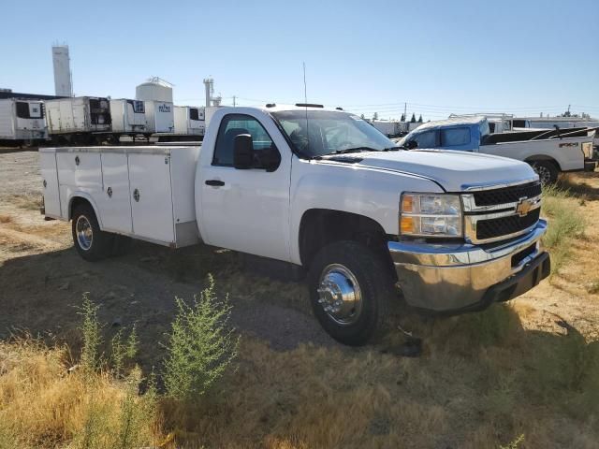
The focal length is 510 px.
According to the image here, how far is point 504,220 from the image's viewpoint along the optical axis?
3.88m

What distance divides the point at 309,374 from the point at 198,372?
0.90 m

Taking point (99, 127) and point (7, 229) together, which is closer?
point (7, 229)

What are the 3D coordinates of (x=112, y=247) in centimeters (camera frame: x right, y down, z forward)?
(-252, 31, 691)

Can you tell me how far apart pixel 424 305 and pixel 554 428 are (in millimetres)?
1089

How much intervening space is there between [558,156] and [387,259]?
34.2 ft

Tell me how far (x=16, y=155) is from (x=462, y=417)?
84.7ft

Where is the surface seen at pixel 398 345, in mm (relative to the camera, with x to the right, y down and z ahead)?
(831, 1020, 4309)

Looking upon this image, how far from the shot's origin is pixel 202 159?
530cm

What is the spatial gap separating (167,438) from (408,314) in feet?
8.42

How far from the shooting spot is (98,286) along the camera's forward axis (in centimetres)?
592

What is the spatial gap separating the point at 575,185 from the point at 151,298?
12600mm

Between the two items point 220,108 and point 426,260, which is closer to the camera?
point 426,260

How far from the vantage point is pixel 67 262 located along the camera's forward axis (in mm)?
6910

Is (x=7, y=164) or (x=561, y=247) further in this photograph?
(x=7, y=164)

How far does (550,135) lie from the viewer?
1409 centimetres

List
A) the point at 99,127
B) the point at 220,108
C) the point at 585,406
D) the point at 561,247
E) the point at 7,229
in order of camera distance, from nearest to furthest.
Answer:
the point at 585,406 < the point at 220,108 < the point at 561,247 < the point at 7,229 < the point at 99,127

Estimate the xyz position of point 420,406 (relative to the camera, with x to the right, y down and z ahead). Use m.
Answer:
(0.81, 1.21, 3.40)

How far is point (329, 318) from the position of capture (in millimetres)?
4328

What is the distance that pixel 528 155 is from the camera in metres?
12.9

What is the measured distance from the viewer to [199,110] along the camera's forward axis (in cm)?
3778

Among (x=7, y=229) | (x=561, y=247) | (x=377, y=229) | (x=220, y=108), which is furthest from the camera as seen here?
(x=7, y=229)

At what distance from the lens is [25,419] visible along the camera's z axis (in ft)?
10.0
